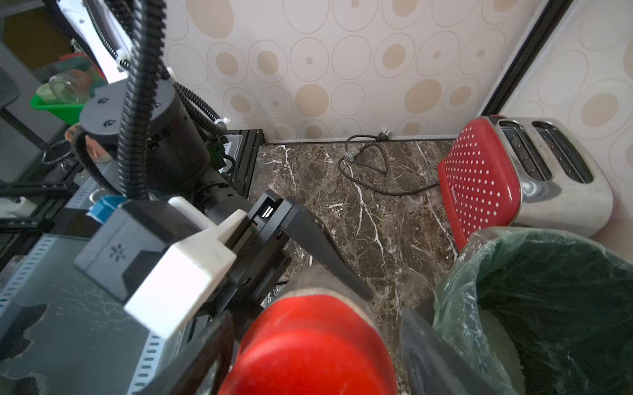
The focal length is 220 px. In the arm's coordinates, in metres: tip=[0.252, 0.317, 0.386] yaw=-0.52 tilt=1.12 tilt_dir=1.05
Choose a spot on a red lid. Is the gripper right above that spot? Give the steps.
Red lid: pixel (311, 349)
Going straight down, the gripper lands at: (316, 322)
Offset right in the image ≈ -0.002 m
Offset up in the image ≈ -0.011 m
Image right, in the arm's axes = (cos(yaw), sin(yaw)) = (cos(-0.52), sin(-0.52)) = (0.868, -0.497)
Image up, in the arm's axes = (-sin(yaw), cos(yaw)) = (0.497, 0.868)
Move = offset right × image right + offset up × image up = -0.002 × (0.868, -0.497) + (-0.011) × (0.497, 0.868) = (-0.007, -0.009) m
New position = tip + move = (0.252, 0.317) + (-0.007, -0.009) = (0.245, 0.308) m
Length of the move = √((-0.007)² + (-0.009)²) = 0.011 m
Lined up (within 0.02 m)? 0.011 < 0.02, so yes
